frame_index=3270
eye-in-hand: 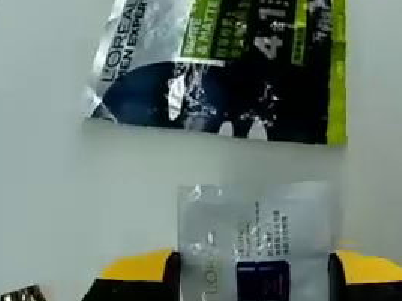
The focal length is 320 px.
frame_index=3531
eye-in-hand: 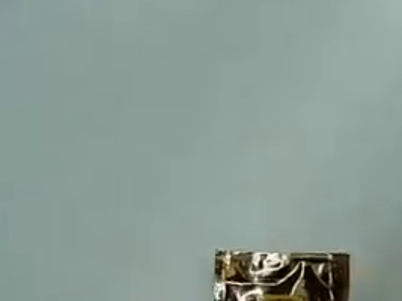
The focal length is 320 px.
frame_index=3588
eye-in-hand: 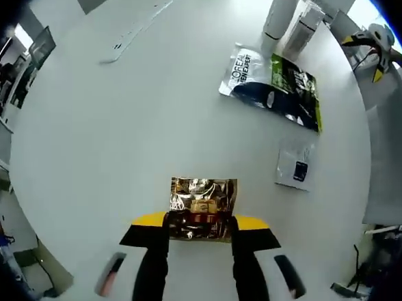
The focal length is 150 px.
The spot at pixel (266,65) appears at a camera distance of 17.0 cm.
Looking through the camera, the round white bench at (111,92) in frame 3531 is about 20.7 cm away.
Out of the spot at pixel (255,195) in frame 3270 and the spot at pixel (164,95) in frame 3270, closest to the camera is the spot at pixel (255,195) in frame 3270.
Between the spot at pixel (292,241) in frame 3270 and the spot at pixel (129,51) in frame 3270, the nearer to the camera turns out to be the spot at pixel (292,241) in frame 3270.
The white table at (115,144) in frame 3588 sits 15.7 cm from the camera.
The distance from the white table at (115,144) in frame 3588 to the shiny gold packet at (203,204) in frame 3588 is 12.6 cm.
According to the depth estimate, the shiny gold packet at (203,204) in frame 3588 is 11.5 cm from the camera.
